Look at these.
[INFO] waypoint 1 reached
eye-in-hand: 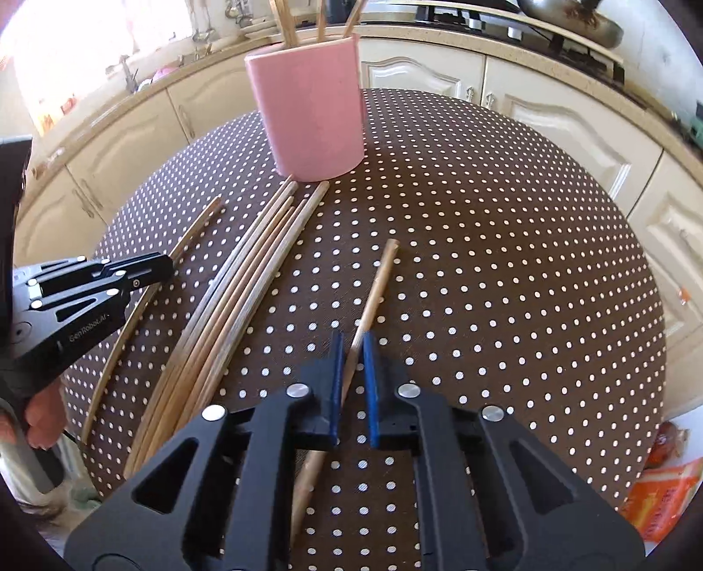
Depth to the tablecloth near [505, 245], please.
roughly 16.1 centimeters
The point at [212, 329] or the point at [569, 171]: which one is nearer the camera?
the point at [212, 329]
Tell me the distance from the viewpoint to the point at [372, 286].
roughly 15.2 centimeters
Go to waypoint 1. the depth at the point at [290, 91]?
roughly 15.1 centimeters
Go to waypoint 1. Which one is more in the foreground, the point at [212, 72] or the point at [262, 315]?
the point at [262, 315]
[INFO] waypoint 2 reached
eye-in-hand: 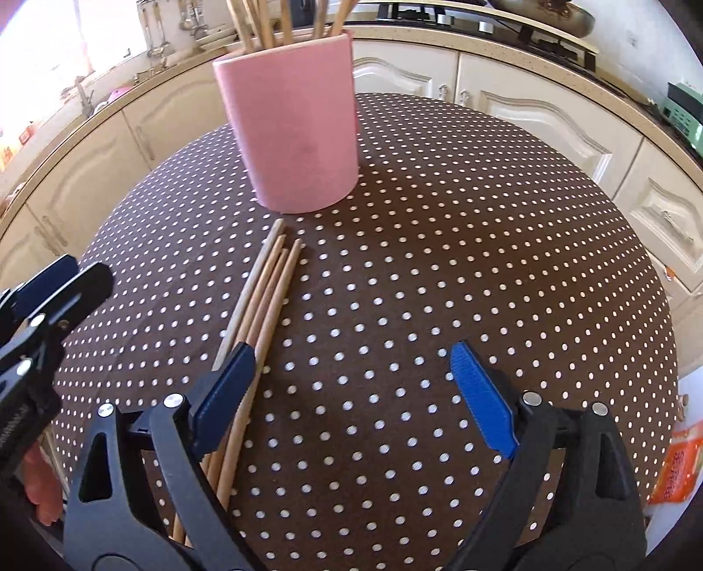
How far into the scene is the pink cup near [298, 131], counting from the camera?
roughly 13.3 centimeters
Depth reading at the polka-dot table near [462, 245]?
roughly 15.8 centimeters
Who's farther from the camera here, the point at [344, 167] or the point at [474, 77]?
the point at [474, 77]
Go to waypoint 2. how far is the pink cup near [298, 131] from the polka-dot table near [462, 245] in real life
roughly 11.6 centimeters
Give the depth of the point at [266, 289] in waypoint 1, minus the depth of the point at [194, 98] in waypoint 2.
-53.5 centimeters
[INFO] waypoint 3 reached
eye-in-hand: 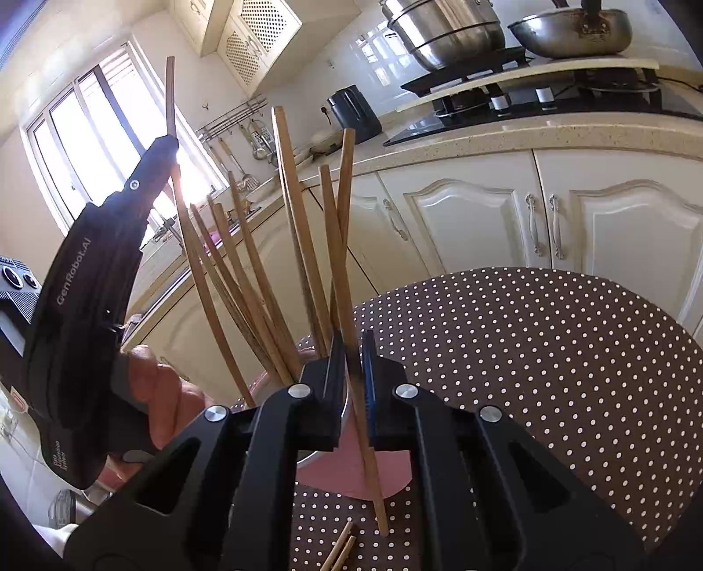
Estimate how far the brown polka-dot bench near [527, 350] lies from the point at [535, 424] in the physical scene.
roughly 6.7 centimeters
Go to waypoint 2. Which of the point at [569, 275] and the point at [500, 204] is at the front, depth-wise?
the point at [569, 275]
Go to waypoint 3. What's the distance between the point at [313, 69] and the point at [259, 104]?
roughly 38.1 centimeters
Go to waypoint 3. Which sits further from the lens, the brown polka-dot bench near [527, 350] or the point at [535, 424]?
the brown polka-dot bench near [527, 350]
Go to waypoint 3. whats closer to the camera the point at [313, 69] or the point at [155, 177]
the point at [155, 177]
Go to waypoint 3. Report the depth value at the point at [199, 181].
roughly 132.8 centimeters
